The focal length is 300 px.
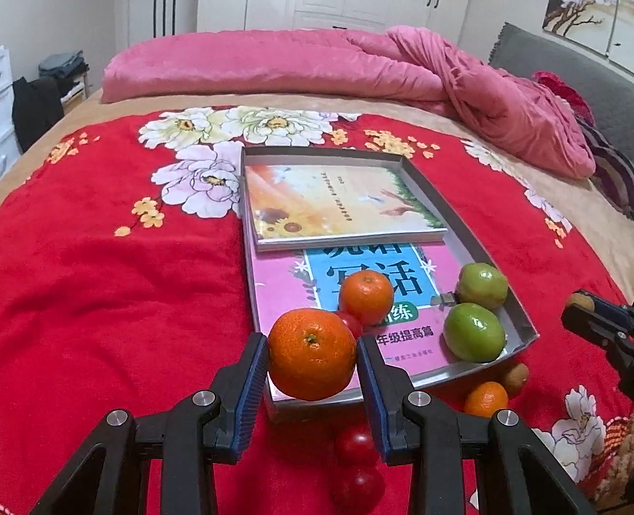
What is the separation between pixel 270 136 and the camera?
1.343 feet

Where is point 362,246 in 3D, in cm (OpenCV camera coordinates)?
(4.3, -1.0, 28.0)

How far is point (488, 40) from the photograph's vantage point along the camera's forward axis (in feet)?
6.12

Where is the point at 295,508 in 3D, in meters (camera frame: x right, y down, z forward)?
(-0.012, 0.144, 0.125)

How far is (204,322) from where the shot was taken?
20.4cm

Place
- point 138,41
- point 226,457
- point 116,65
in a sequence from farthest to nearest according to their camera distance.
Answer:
point 138,41, point 116,65, point 226,457

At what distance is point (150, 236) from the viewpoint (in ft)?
0.78

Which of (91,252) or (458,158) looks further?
(458,158)

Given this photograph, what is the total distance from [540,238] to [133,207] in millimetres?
519

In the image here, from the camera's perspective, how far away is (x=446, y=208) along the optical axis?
0.32m

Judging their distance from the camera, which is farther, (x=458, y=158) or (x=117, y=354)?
(x=458, y=158)

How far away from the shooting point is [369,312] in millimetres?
202

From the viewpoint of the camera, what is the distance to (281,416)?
151 mm

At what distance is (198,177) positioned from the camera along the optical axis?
31.6 cm

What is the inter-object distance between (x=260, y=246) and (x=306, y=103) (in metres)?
0.47

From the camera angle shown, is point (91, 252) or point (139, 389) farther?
point (91, 252)

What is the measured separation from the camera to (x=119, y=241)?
8.78 inches

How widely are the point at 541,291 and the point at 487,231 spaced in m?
0.10

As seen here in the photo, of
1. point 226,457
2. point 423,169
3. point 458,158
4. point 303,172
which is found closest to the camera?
point 226,457

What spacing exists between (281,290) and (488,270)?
0.18 metres

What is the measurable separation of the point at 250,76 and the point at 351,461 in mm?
704

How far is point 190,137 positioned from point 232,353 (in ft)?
1.05

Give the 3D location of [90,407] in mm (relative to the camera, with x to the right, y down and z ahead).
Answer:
(-149, 98, 135)
